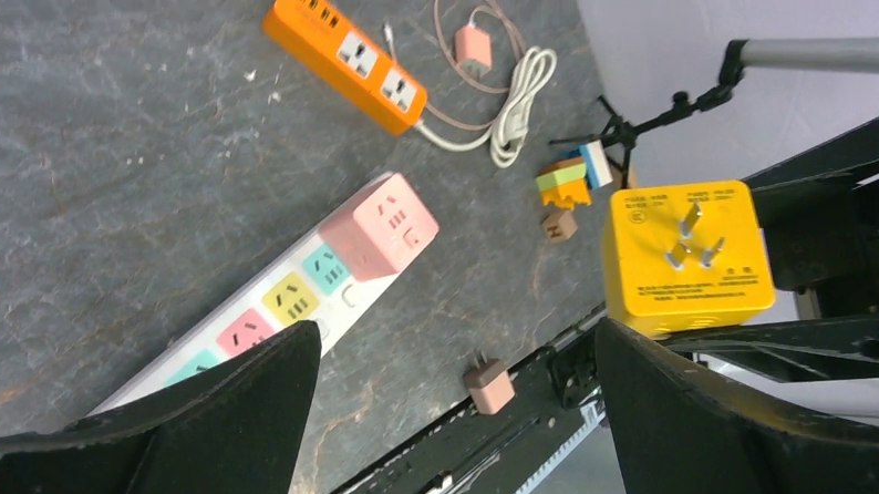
if the hand moves 50 cm straight ahead, does it still fall short of the power strip seen at (311,30) No
hmm, the power strip seen at (311,30)... left of my hand or right? left
